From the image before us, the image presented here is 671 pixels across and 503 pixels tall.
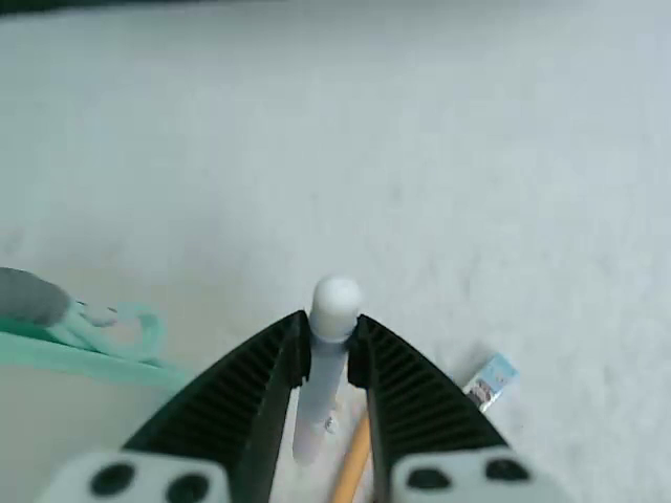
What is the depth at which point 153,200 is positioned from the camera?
32.6cm

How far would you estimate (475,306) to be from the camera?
276 mm

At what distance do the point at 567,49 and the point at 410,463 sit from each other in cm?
30.5

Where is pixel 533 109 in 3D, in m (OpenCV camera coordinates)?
(0.117, -0.089, 0.296)

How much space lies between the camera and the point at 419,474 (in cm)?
7.4

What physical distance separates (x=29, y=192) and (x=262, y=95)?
18.4cm

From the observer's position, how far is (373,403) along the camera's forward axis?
0.328ft

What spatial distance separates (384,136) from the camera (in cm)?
30.9

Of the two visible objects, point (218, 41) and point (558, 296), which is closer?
point (558, 296)

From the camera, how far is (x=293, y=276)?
0.30 m

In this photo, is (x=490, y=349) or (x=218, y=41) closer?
(x=490, y=349)

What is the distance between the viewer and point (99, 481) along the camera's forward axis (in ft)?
0.23

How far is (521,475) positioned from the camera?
7.3 centimetres

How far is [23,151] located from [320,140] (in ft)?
0.74

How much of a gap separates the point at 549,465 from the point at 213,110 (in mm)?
304

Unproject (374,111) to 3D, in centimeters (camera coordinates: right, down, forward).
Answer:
(1.9, -9.3, 31.4)

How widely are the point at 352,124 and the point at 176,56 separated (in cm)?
14.5

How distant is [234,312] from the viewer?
11.76 inches

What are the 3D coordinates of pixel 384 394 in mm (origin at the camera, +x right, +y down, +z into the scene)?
(8, 30, 100)

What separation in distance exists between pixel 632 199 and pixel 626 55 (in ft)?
0.31
